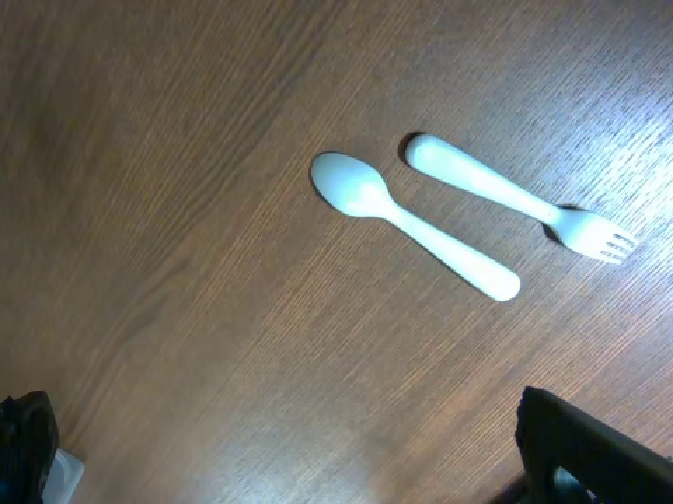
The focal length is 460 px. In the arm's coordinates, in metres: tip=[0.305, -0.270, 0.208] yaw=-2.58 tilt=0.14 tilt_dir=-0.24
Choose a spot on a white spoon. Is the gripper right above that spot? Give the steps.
White spoon: at (349, 182)
Where the gripper would land: (309, 198)
Error right in the image ≈ 0.025 m
Error up in the image ≈ 0.013 m
Image right, in the arm's axes = (cos(yaw), sin(yaw)) = (cos(-2.58), sin(-2.58)) = (-0.846, -0.533)
Image up, in the arm's axes = (-sin(yaw), cos(yaw)) = (0.533, -0.846)
Move = error right × image right + error up × image up = 0.025 × (-0.846, -0.533) + 0.013 × (0.533, -0.846) = (-0.014, -0.024) m
Goal = tip + move = (0.305, -0.270) + (-0.014, -0.024) = (0.291, -0.294) m
Length of the move = √((-0.014)² + (-0.024)²) = 0.028 m
Lined up (within 0.02 m)? 0.028 ≥ 0.02, so no
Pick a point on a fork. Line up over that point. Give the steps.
Fork: at (585, 231)
Where the gripper would land: (309, 198)
Error right in the image ≈ 0.169 m
Error up in the image ≈ -0.014 m
Image right, in the arm's axes = (cos(yaw), sin(yaw)) = (cos(-2.58), sin(-2.58)) = (-0.846, -0.533)
Image up, in the arm's axes = (-sin(yaw), cos(yaw)) = (0.533, -0.846)
Move = error right × image right + error up × image up = 0.169 × (-0.846, -0.533) + (-0.014) × (0.533, -0.846) = (-0.150, -0.078) m
Goal = tip + move = (0.305, -0.270) + (-0.150, -0.078) = (0.155, -0.348) m
Length of the move = √((-0.150)² + (-0.078)²) = 0.169 m
Lined up to begin with (within 0.02 m)? 0.169 ≥ 0.02, so no
